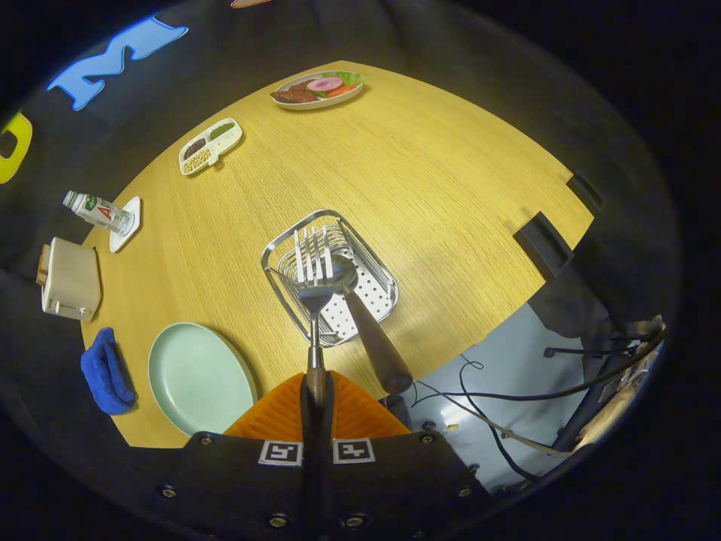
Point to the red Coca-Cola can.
This photo doesn't show any red Coca-Cola can.
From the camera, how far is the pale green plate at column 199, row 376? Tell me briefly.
24.2 cm from the camera.
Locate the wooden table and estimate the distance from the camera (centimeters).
column 433, row 195, 27.6 cm
